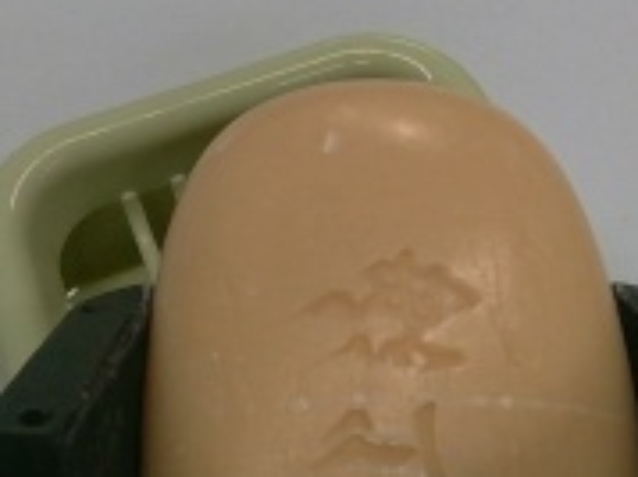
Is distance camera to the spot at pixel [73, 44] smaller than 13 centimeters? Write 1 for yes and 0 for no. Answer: 0
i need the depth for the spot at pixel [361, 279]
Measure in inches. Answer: 3.0 inches.
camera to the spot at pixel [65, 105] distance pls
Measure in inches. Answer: 6.6 inches.
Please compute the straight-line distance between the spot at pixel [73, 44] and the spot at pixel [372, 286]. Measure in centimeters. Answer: 12.8 centimeters.
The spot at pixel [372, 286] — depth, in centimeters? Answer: 7.5 centimeters.
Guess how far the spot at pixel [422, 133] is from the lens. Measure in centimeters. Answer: 8.5 centimeters.
